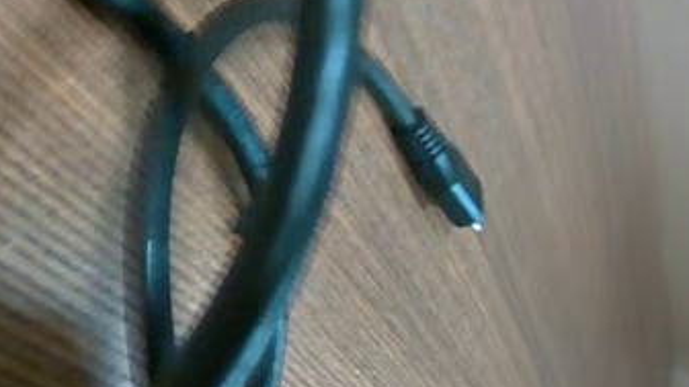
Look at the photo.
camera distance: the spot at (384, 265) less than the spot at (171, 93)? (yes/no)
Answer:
no
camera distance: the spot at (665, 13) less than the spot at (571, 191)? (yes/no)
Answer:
no
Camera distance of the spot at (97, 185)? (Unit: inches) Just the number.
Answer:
3.6
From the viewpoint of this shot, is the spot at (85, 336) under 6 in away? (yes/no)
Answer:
yes
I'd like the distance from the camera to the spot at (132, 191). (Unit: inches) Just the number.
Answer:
3.9
